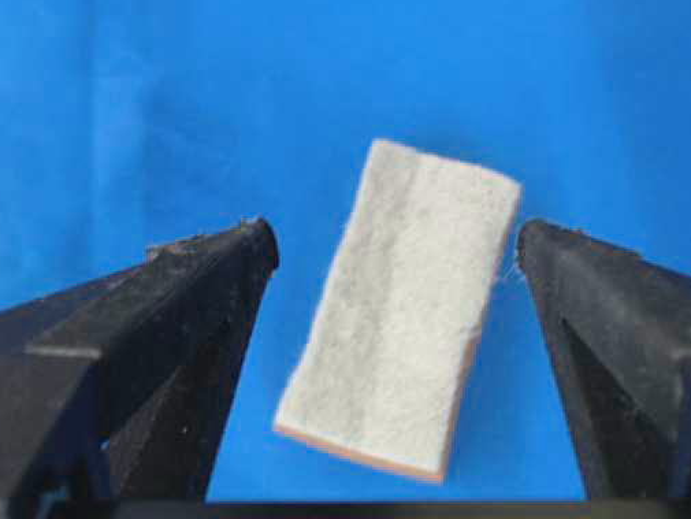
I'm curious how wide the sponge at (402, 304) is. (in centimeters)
My estimate is 5.4 centimeters.
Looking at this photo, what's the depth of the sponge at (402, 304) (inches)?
That's 11.9 inches.
